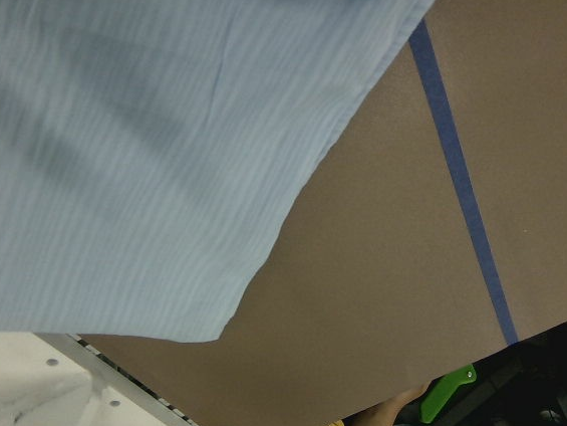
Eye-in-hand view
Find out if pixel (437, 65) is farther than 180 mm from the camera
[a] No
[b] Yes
b
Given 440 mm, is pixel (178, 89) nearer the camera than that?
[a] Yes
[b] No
a
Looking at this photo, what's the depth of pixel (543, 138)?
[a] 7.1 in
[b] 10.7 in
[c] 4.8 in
b
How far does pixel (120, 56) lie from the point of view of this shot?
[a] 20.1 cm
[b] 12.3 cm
a
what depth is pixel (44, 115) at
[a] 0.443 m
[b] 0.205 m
b
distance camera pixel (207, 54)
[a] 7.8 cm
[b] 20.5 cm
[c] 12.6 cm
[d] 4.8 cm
b
